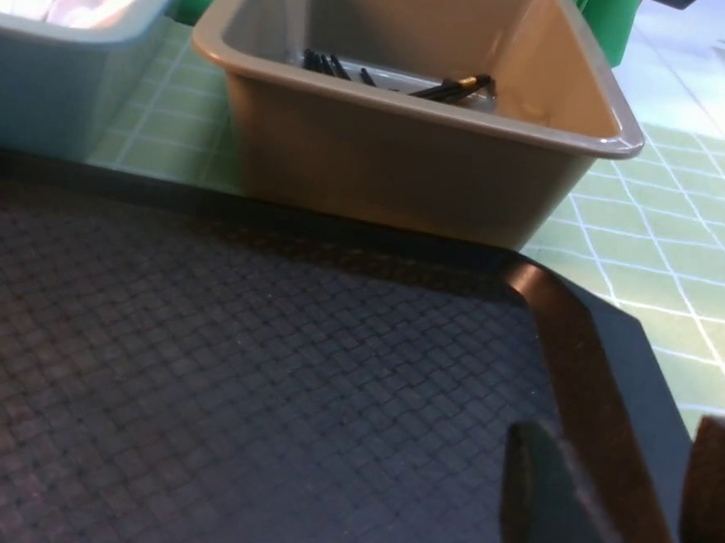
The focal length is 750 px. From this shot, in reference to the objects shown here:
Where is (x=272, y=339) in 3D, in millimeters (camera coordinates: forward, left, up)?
(327, 39, -30)

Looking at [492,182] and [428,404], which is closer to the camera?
[428,404]

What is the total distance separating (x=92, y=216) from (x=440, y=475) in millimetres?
215

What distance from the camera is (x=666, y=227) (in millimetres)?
503

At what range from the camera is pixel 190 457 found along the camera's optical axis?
0.883 ft

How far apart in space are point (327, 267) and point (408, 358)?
72mm

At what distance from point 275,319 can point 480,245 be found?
0.403 feet

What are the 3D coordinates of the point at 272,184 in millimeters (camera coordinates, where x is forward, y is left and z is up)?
(413, 50, 48)

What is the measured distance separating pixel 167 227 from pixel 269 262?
0.183 ft

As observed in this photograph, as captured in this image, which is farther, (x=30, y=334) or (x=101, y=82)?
(x=101, y=82)

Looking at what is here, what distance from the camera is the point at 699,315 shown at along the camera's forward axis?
0.421 m

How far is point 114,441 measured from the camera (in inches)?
10.54

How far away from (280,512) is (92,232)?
7.08 inches

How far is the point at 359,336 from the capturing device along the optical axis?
341 mm

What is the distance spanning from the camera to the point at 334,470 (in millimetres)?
277

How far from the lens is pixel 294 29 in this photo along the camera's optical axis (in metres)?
0.590

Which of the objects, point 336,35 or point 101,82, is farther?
point 336,35

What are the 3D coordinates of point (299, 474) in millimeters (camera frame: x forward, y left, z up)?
(272, 23, -74)

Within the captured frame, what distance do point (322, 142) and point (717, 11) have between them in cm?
91.5

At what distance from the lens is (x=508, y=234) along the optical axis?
419mm

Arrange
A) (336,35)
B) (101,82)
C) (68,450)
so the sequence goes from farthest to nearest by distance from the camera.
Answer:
1. (336,35)
2. (101,82)
3. (68,450)

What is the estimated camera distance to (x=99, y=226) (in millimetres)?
369

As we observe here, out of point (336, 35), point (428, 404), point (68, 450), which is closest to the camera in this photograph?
point (68, 450)
